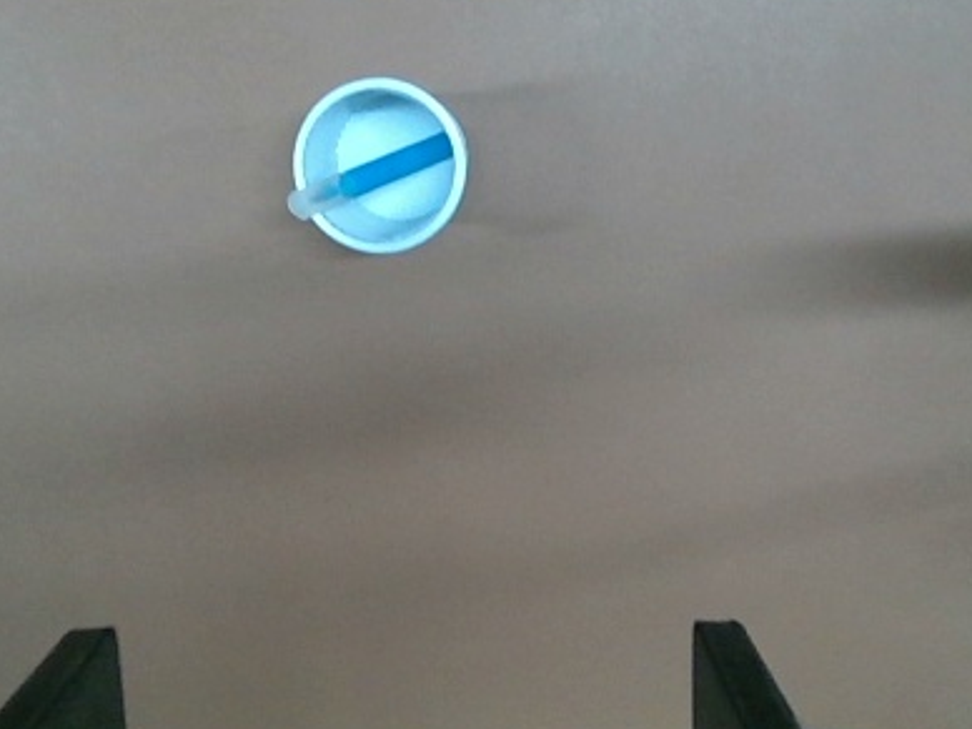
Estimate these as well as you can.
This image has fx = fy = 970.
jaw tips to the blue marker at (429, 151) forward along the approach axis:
434 millimeters
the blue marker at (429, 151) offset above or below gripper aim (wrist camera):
up: 92 millimeters
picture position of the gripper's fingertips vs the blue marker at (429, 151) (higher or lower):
lower
